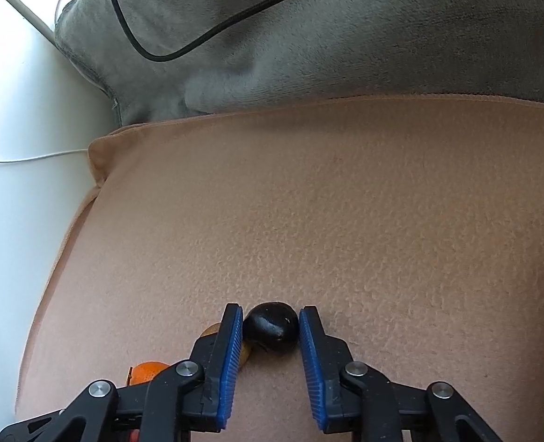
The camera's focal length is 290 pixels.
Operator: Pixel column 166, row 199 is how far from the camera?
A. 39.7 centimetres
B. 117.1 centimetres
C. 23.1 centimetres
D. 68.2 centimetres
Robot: C
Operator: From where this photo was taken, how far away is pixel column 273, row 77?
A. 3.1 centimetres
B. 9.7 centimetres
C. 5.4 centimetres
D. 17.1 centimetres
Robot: D
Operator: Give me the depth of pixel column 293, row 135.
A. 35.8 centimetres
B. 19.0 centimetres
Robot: B
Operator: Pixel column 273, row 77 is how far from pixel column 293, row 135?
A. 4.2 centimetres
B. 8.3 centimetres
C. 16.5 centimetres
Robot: A
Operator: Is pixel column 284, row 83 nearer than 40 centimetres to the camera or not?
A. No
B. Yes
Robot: B
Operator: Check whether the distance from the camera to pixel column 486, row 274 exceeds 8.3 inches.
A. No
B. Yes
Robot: A
